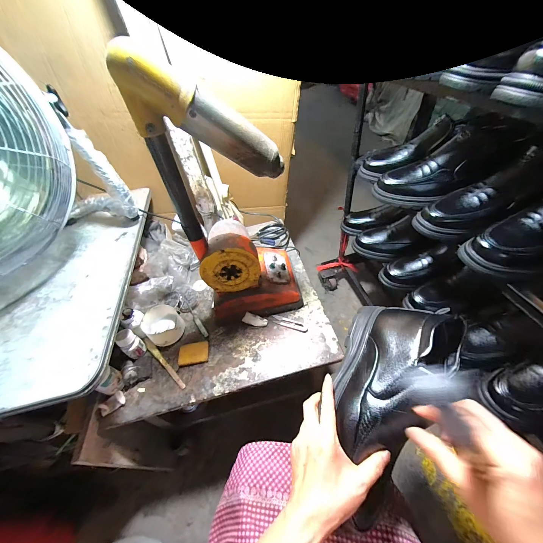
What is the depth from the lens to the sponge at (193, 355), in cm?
57.2
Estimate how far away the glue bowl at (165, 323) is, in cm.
60.4
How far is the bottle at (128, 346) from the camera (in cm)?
56.6
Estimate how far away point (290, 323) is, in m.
0.600
